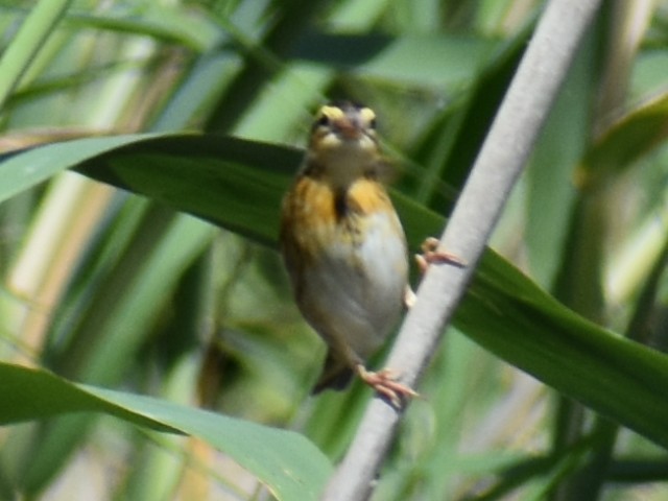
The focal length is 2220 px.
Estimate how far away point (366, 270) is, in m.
0.816
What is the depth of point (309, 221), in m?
0.818
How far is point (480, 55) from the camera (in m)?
0.767
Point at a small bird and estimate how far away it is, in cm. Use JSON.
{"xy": [347, 247], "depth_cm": 82.2}
